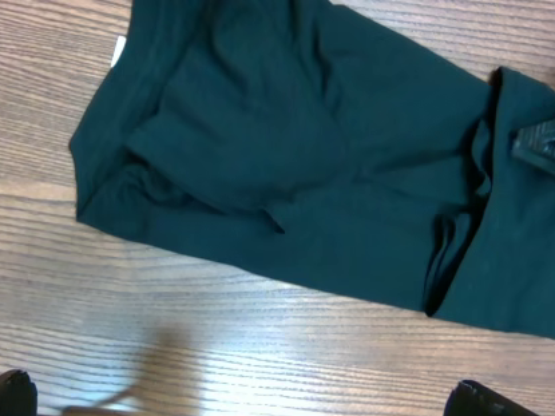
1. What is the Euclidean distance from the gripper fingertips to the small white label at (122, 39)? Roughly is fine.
33 centimetres.
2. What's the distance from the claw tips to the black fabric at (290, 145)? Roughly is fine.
30 centimetres.
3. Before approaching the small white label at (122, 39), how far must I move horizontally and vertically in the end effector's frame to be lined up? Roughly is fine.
10 centimetres to the left and 7 centimetres up.
